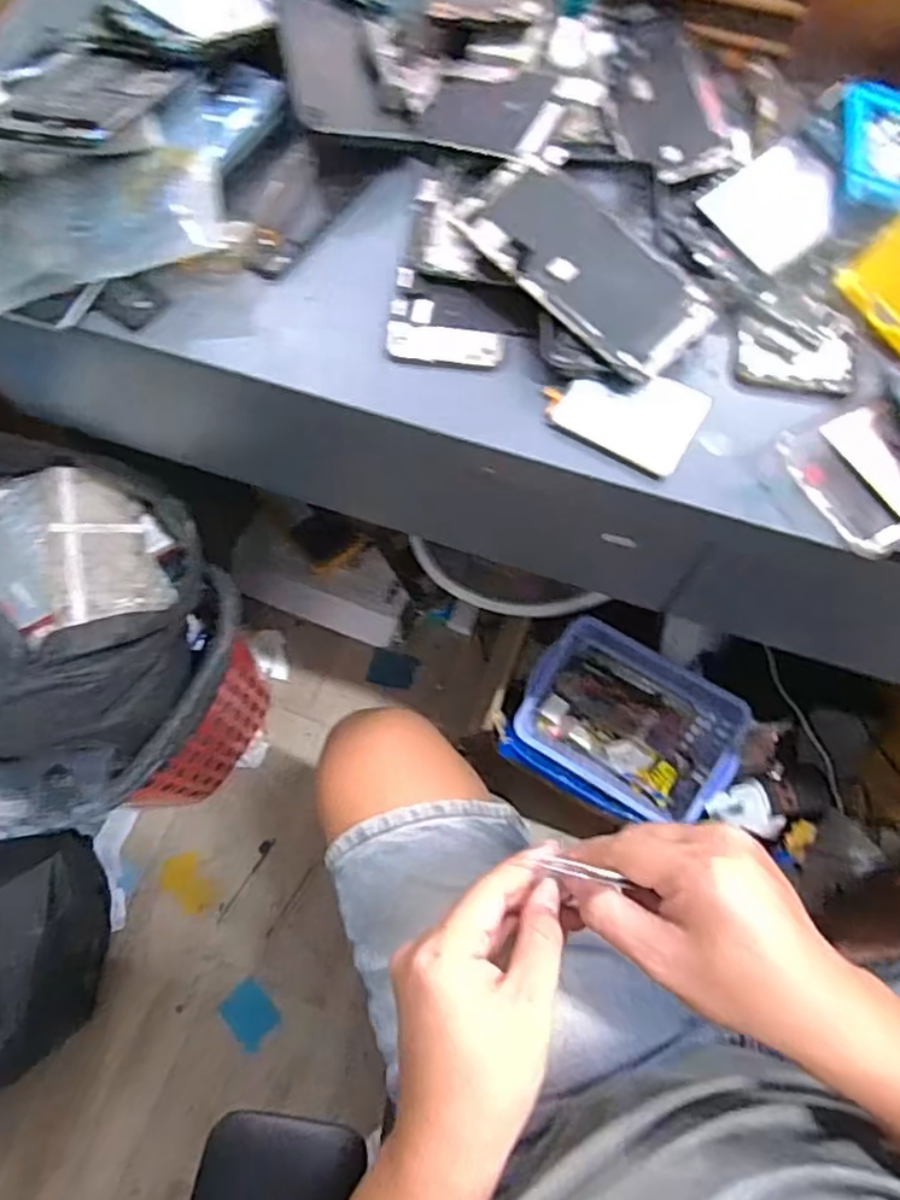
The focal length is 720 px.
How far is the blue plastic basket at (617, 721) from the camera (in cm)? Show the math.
Edges: (532, 669), (729, 786)
True size ≈ 26.7 cm
Size in the image = √((729 - 532)² + (786 - 669)²) = 229 px
Distance = focal length × true size / size in the image = 720 × 26.7 / 229 = 83.9 cm
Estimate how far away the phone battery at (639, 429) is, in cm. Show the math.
Edges: (566, 387), (688, 448)
True size ≈ 7.8 cm
Size in the image = √((688 - 566)² + (448 - 387)²) = 136 px
Distance = focal length × true size / size in the image = 720 × 7.8 / 136 = 41.3 cm
